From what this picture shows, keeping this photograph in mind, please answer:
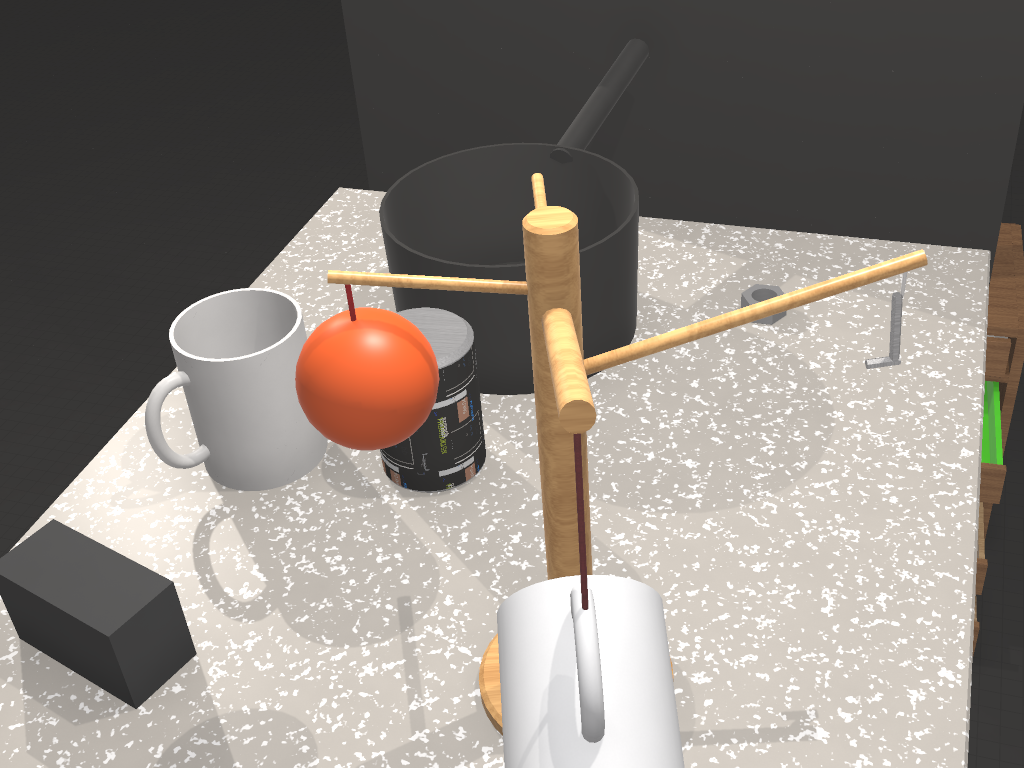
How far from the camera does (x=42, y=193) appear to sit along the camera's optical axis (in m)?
3.325

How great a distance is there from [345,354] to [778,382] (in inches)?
18.62

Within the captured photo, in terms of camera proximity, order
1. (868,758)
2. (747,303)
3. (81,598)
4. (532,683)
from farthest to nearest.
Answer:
(747,303) → (81,598) → (868,758) → (532,683)

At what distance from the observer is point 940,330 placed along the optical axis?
97.3 centimetres

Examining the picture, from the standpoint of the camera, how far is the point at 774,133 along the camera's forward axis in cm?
115.5

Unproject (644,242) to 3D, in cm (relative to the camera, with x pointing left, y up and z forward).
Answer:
(-11.9, 12.7, 111.3)

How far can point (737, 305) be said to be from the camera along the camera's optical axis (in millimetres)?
1021

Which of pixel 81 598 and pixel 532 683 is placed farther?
pixel 81 598

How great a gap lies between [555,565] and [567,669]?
101mm

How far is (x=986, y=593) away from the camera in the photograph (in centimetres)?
195.1

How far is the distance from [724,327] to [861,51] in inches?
24.31

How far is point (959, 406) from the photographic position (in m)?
0.895

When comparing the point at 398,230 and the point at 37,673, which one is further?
the point at 398,230

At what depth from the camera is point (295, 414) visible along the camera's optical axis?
853 millimetres

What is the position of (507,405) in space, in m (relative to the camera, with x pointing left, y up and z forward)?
(0.003, -0.016, 0.933)

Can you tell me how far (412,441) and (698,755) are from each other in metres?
0.281

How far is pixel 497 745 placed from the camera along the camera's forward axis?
0.684m
